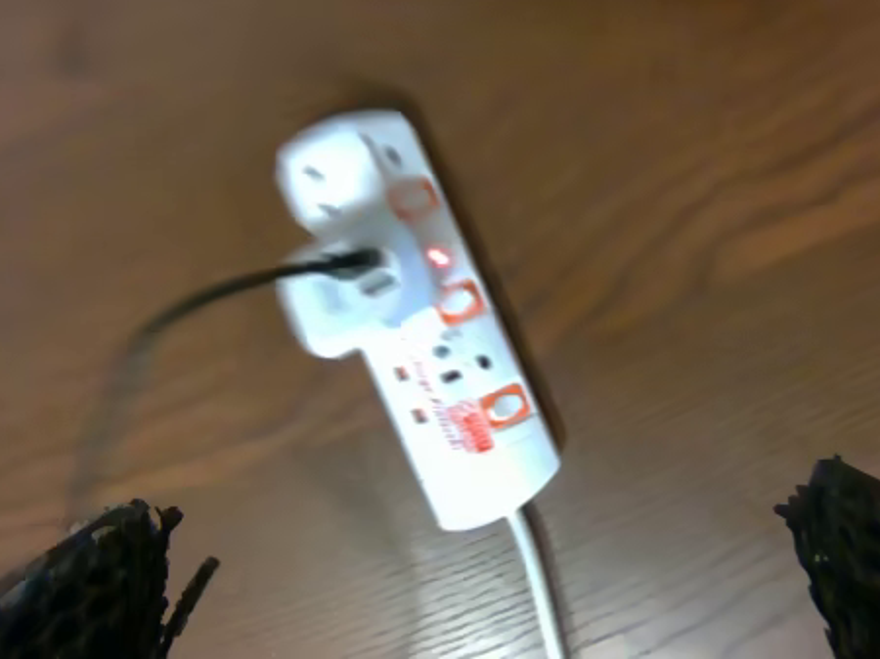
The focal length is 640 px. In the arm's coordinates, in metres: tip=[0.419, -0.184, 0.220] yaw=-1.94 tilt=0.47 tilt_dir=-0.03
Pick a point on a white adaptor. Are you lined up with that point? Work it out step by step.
White adaptor: at (409, 313)
Going straight down, the gripper lands at: (536, 380)
Gap right in the image ~ -0.053 m
Gap up in the image ~ 0.033 m
Image right, in the arm's axes = (cos(yaw), sin(yaw)) = (cos(-1.94), sin(-1.94)) = (-0.361, -0.933)
Image up, in the arm's axes = (-sin(yaw), cos(yaw)) = (0.933, -0.361)
Move = gap right * image right + gap up * image up = -0.053 * (-0.361, -0.933) + 0.033 * (0.933, -0.361) = (0.050, 0.038) m
New position = tip + move = (0.419, -0.184) + (0.050, 0.038) = (0.469, -0.146) m
Length of the move = sqrt(0.050**2 + 0.038**2) = 0.063 m
Lined up (within 0.02 m)? 0.063 >= 0.02, so no
